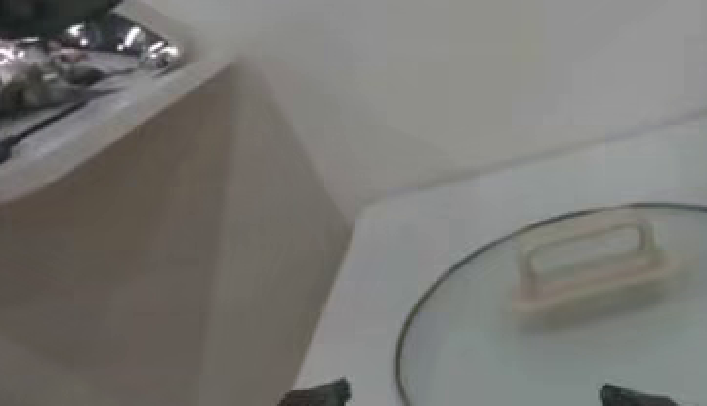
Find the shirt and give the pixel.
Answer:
not visible
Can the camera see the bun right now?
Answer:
no
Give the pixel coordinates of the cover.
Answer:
(625,324)
